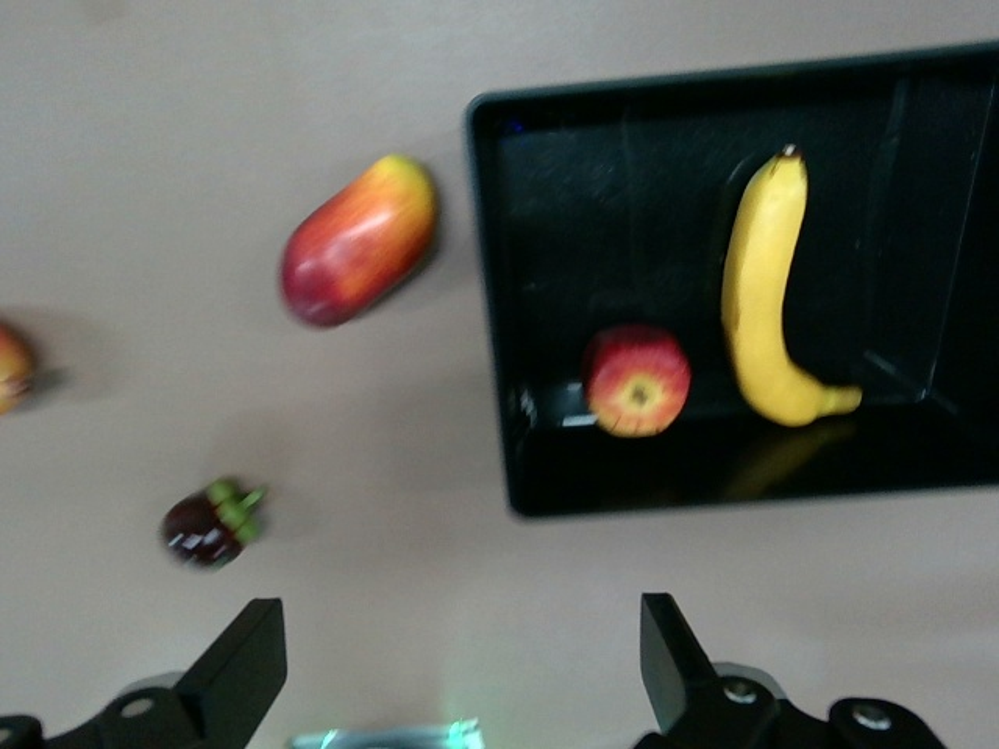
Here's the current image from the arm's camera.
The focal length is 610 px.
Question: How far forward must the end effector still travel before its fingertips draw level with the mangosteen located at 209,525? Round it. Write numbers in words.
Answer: twenty-eight centimetres

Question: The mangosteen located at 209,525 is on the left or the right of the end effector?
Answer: left

